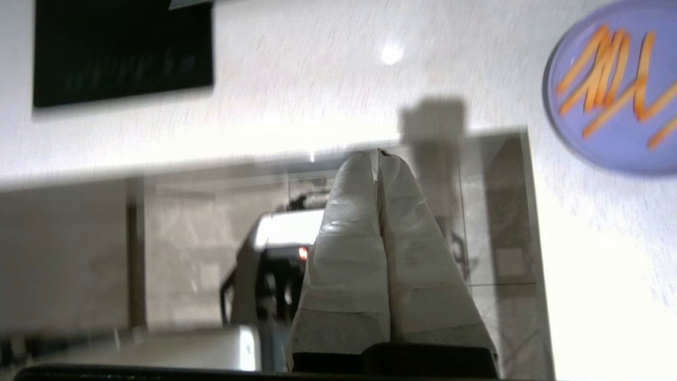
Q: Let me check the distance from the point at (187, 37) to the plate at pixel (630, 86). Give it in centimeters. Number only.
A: 58
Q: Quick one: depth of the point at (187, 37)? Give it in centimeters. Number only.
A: 55
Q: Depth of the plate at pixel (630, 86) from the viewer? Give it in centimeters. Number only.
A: 40
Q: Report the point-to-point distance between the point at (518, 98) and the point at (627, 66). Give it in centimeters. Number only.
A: 12
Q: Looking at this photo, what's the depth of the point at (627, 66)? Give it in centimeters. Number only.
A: 40
